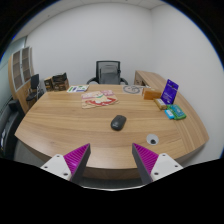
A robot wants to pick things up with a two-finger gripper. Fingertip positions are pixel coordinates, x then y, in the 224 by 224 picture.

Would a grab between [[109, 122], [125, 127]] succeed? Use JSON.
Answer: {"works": true}

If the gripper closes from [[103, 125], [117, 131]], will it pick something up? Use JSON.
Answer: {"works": false, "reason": "slips"}

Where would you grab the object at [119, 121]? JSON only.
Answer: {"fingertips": [[110, 122], [125, 125]]}

